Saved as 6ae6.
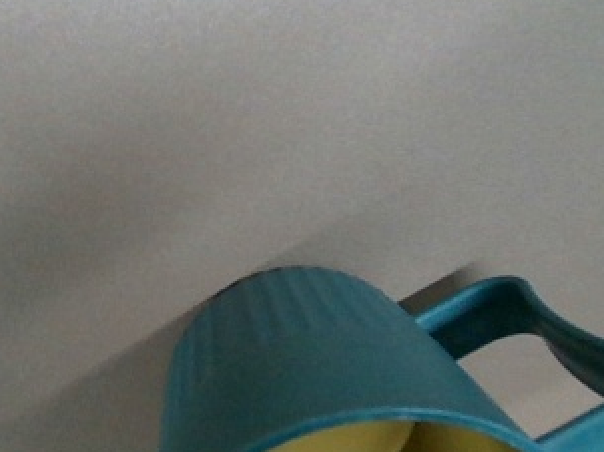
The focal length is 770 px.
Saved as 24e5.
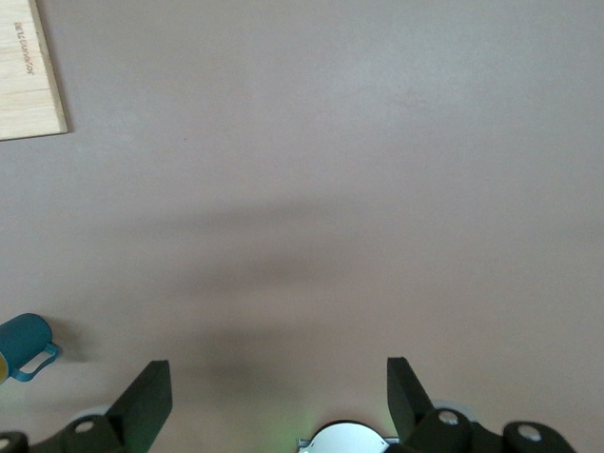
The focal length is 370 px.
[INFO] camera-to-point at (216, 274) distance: 61 centimeters
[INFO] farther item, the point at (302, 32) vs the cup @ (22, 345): the cup @ (22, 345)
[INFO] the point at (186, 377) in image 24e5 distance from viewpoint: 67 centimeters
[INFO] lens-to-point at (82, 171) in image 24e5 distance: 59 centimeters
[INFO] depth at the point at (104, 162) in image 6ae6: 19 centimeters
